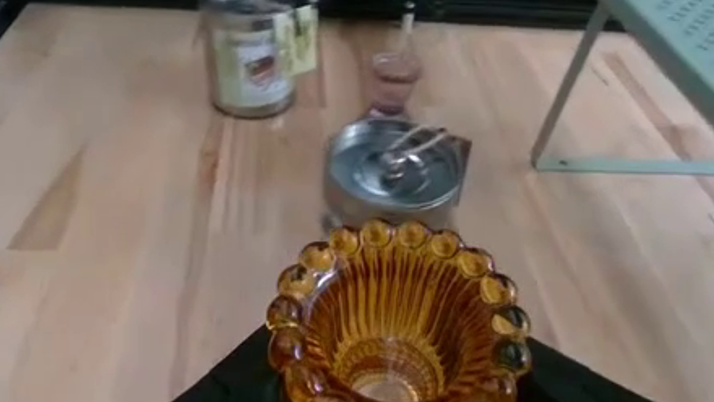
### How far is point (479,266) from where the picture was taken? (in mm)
It's about 84 mm away.

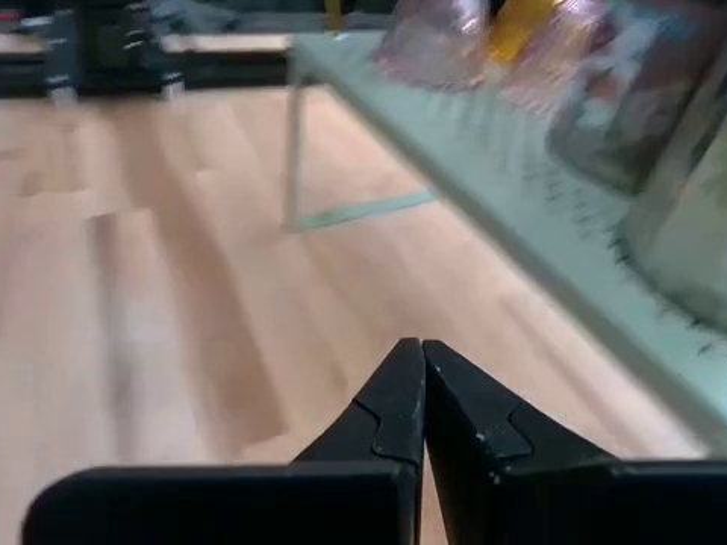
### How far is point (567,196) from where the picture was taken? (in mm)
It's about 201 mm away.

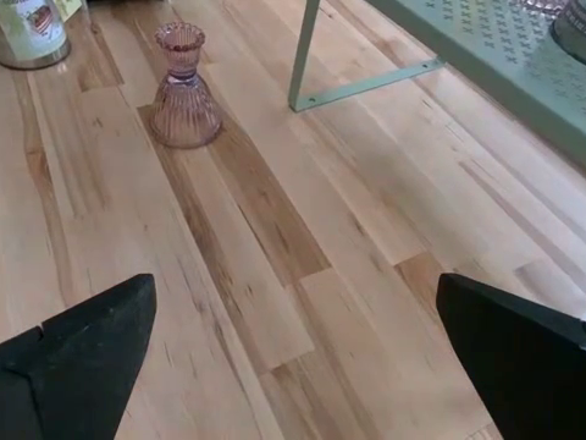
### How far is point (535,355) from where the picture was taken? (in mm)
It's about 77 mm away.

